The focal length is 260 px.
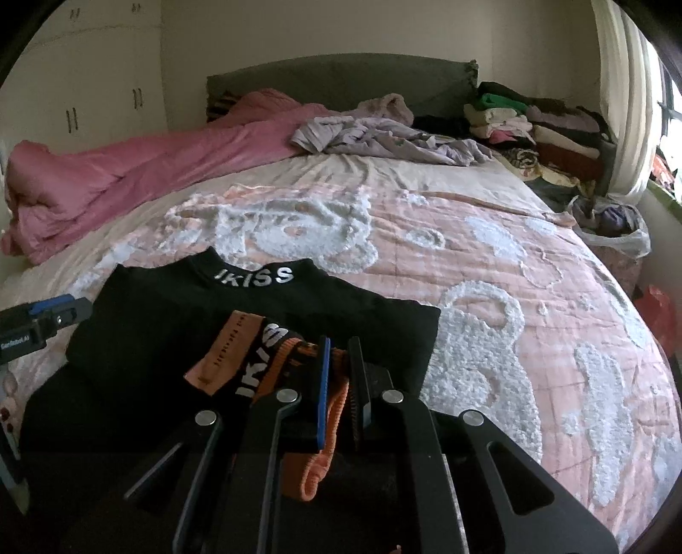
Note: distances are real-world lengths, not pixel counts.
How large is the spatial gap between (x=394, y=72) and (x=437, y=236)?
1724 millimetres

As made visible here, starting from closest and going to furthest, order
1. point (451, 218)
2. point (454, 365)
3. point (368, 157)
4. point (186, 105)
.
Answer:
point (454, 365)
point (451, 218)
point (368, 157)
point (186, 105)

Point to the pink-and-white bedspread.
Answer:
(489,264)

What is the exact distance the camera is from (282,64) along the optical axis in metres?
1.465

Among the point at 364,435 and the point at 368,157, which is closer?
the point at 364,435

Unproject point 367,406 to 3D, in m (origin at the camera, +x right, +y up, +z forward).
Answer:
(0.009, -0.039, 0.073)

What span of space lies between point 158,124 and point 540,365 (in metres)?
3.151

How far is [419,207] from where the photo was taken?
0.457 meters

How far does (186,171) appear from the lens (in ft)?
2.324

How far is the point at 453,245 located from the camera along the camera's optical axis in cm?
34.7

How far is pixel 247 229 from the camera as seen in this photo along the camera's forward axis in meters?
0.397

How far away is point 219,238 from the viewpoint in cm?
37.9

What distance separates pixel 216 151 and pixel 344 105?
3.716 ft

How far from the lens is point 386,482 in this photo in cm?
11.4

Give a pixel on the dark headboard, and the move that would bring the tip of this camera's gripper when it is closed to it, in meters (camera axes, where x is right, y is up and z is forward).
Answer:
[341,81], offset (0.017, 1.422, 1.312)

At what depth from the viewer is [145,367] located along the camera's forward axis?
169 mm

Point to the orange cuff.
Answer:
[315,468]

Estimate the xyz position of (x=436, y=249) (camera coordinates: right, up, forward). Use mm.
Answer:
(132, 41, 337)

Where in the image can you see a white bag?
(614, 230)

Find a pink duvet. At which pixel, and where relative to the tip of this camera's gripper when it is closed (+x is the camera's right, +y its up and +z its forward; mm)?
(127, 179), offset (-719, 378, 495)

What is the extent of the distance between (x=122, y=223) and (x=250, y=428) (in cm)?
78.4

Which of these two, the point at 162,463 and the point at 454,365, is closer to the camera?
the point at 162,463
